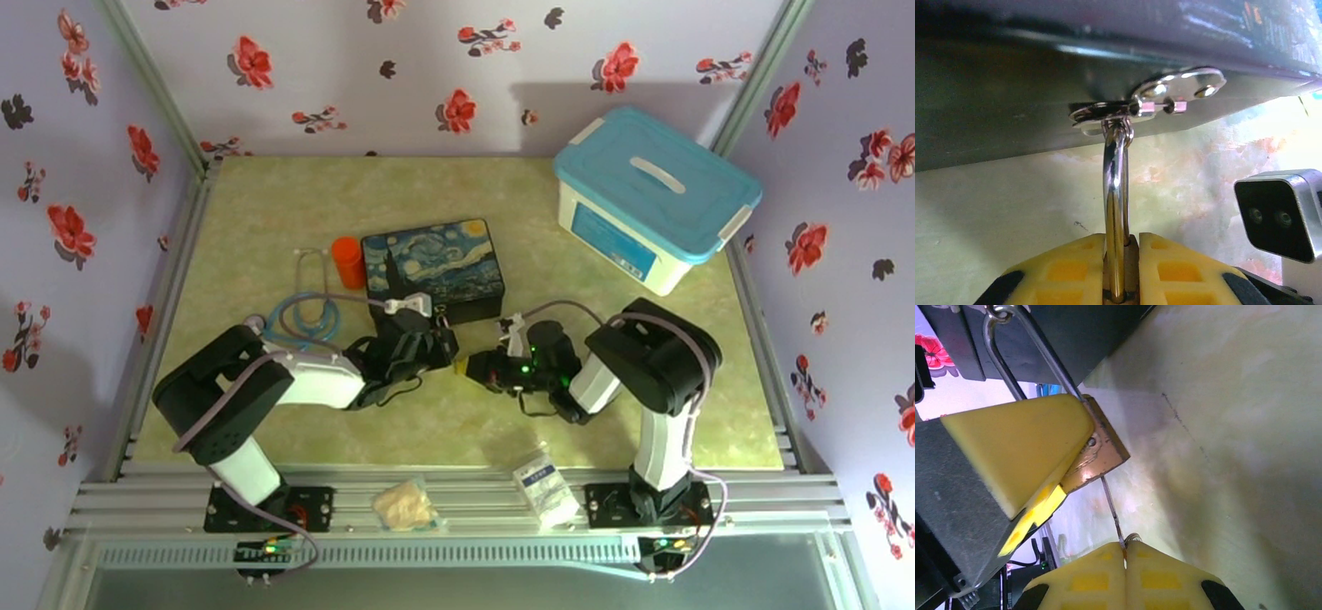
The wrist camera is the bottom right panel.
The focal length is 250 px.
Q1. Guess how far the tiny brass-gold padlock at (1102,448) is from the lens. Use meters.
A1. 0.084 meters

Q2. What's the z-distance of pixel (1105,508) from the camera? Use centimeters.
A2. 17.0 centimeters

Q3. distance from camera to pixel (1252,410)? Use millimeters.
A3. 64 millimeters

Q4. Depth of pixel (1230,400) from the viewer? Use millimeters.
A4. 70 millimeters

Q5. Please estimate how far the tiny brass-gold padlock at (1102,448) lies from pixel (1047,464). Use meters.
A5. 0.020 meters

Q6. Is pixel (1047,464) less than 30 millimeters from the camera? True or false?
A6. False

